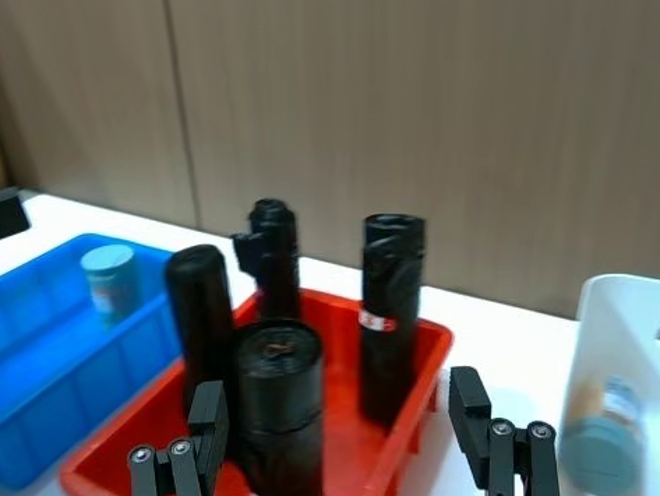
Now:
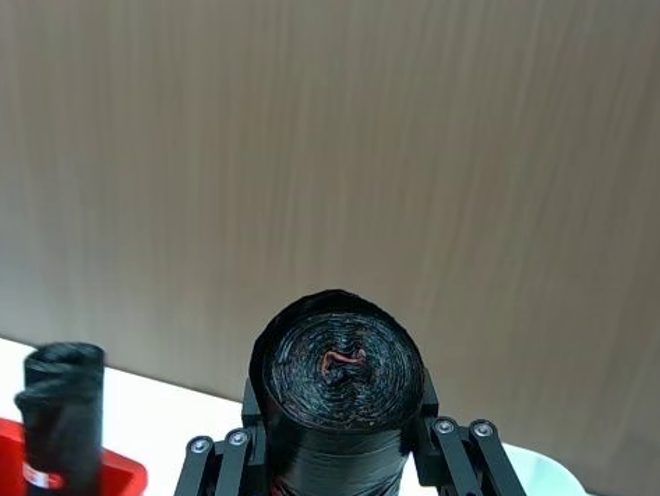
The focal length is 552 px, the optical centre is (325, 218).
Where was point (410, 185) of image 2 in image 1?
out of view
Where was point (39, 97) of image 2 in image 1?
[320, 26]
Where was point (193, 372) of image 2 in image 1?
[448, 275]
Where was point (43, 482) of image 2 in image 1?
[380, 326]
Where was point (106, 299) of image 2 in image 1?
[370, 209]
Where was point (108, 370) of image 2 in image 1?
hidden
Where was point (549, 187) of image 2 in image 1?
out of view
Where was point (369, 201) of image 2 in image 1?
[648, 92]
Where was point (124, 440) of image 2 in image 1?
hidden
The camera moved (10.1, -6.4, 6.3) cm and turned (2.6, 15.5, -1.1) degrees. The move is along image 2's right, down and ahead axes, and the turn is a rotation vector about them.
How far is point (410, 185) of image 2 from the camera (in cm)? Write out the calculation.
In image 1: out of view, so can't triangulate
Estimated depth ≈ 42.4 cm
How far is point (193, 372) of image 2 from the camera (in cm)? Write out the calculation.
In image 1: (448, 275)
Lens distortion: small
Corrected for the turn = (448, 275) rotated by (-2.6, -15.5, 1.1) degrees = (296, 300)
Disparity in x = 296 - 193 = 103 px
Pixels from centre = 296 - 325 = -29 px
Depth = (focal length * move right - pixels from centre * move ahead) / disparity = (552 * 10.1 - (-29) * 6.3) / 103 = (5575.2 - (-182.7)) / 103 = 5757.9 / 103 = 55.9 cm
